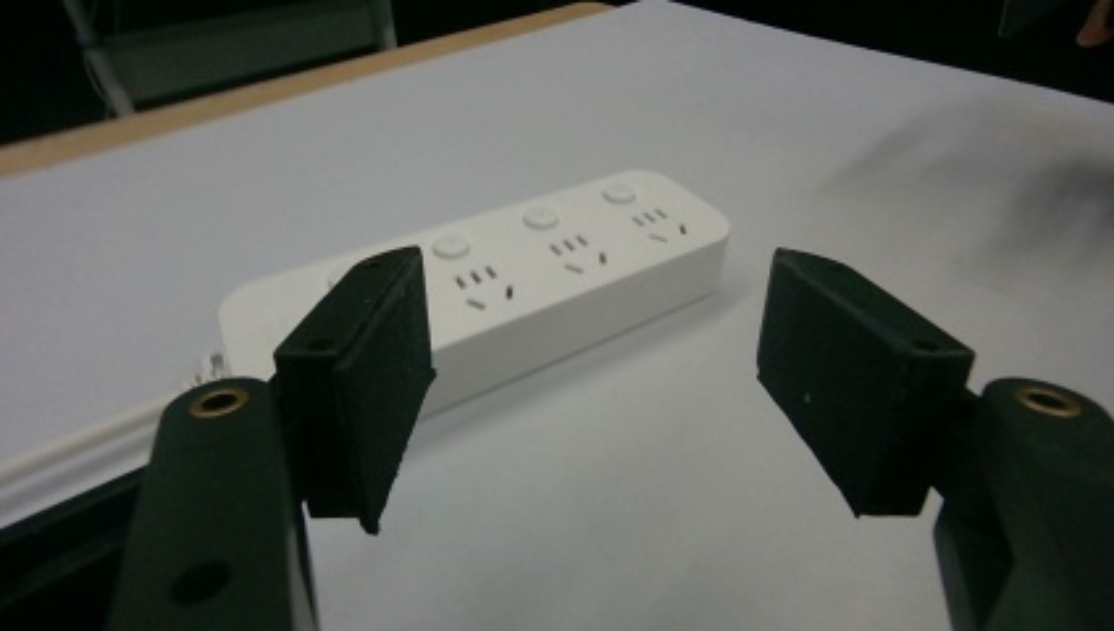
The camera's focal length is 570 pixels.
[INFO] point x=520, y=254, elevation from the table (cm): 3
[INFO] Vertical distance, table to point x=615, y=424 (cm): 0
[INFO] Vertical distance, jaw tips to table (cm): 10
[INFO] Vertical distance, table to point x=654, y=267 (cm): 3
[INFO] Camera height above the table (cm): 17
